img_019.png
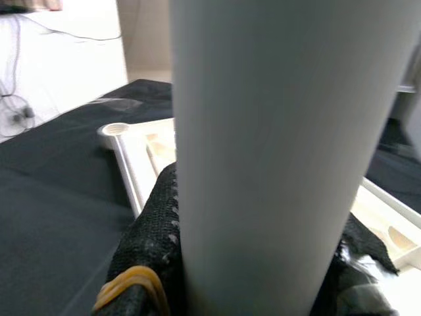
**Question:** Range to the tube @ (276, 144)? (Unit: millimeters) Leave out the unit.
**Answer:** 52

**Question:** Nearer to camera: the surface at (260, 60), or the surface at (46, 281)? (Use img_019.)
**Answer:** surface at (260, 60)

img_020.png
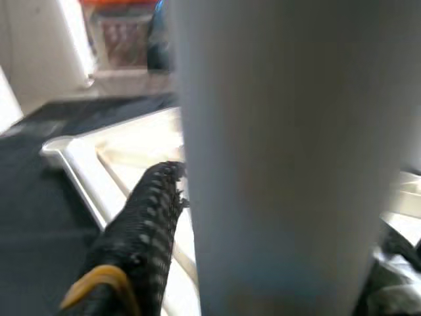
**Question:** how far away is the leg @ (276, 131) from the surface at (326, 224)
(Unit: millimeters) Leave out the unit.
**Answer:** 25

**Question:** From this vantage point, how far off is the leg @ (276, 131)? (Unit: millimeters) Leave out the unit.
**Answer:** 52

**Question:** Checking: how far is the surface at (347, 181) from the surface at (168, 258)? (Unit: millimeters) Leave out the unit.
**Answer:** 45

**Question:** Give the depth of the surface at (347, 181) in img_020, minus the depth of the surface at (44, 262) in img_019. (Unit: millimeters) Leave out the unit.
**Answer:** -241

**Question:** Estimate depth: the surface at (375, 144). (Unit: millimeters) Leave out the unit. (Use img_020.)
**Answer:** 52

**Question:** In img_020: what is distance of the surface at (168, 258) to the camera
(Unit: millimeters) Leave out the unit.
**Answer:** 67

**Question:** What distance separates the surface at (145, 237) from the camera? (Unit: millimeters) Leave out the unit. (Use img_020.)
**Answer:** 63

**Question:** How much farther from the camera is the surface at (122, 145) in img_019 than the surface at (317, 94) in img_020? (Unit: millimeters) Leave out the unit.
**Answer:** 403

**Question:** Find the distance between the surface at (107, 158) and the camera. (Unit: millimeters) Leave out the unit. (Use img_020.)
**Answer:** 419

